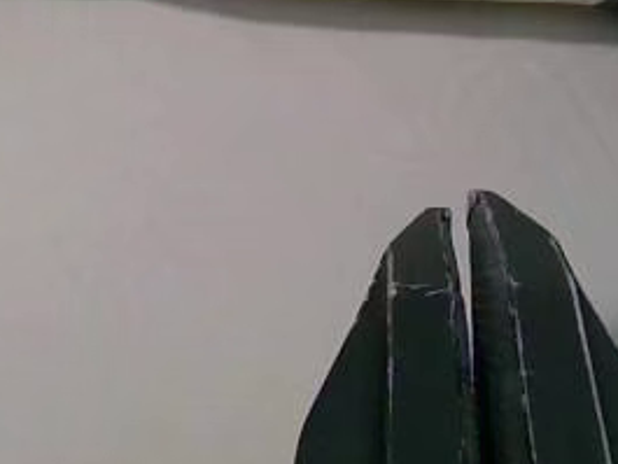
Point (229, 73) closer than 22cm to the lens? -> no
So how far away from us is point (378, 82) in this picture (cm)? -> 31.2cm
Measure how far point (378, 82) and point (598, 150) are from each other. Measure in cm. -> 7.4cm
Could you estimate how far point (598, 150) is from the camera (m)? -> 0.291m
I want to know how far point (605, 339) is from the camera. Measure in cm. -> 8.2cm
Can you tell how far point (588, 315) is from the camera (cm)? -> 8.3cm
